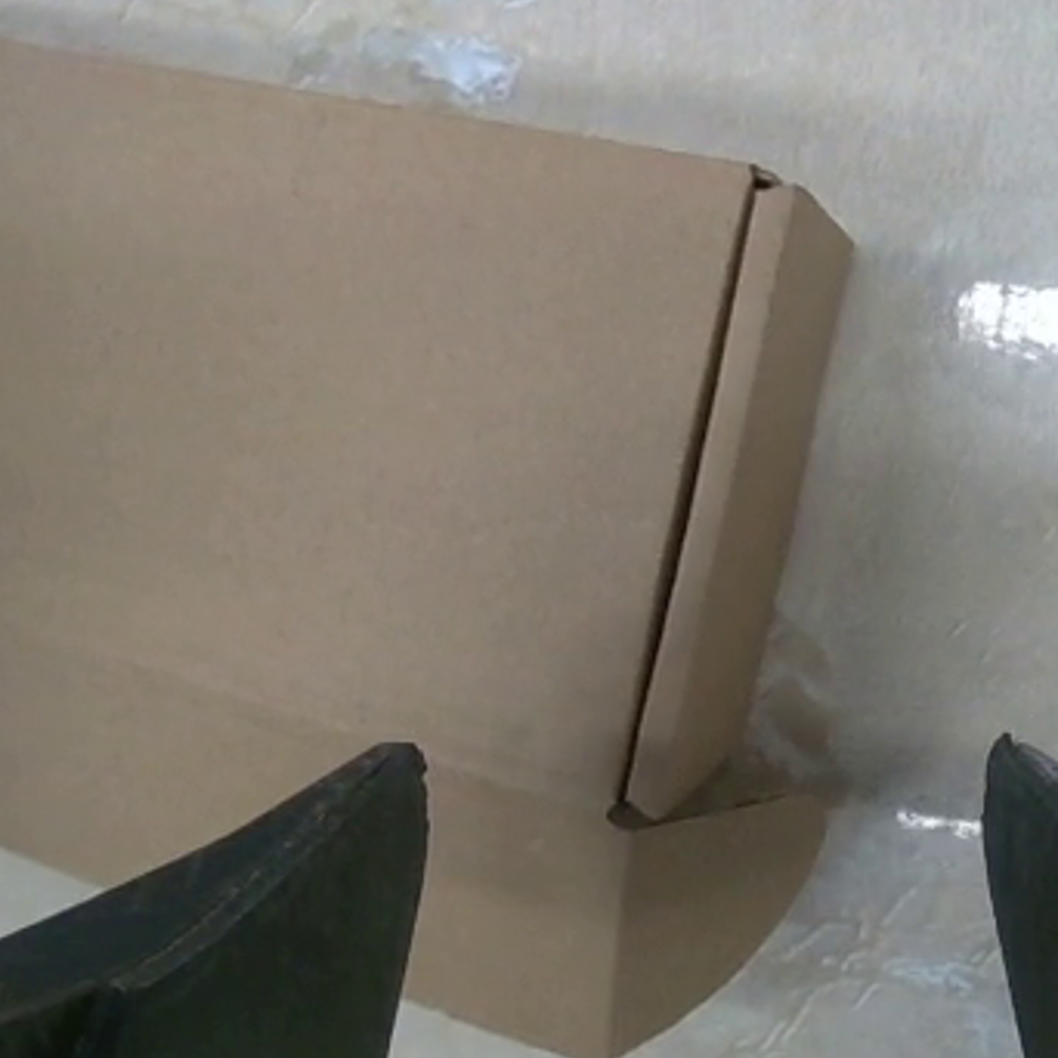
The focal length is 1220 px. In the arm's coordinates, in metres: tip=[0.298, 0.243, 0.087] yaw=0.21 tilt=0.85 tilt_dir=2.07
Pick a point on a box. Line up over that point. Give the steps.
Box: at (215, 434)
Spot straight below the gripper: (827, 693)
Gap right in the image: about -0.084 m
Gap up in the image: about 0.043 m
Image right, in the arm's axes = (cos(yaw), sin(yaw)) = (cos(0.21), sin(0.21)) = (0.978, 0.208)
Image up, in the arm's axes = (-sin(yaw), cos(yaw)) = (-0.208, 0.978)
Move = gap right * image right + gap up * image up = -0.084 * (0.978, 0.208) + 0.043 * (-0.208, 0.978) = (-0.091, 0.025) m
New position = tip + move = (0.298, 0.243) + (-0.091, 0.025) = (0.207, 0.268) m
Length of the move = sqrt((-0.091)^2 + 0.025^2) = 0.094 m
Lined up before the move (within 0.02 m)? 0.094 >= 0.02, so no
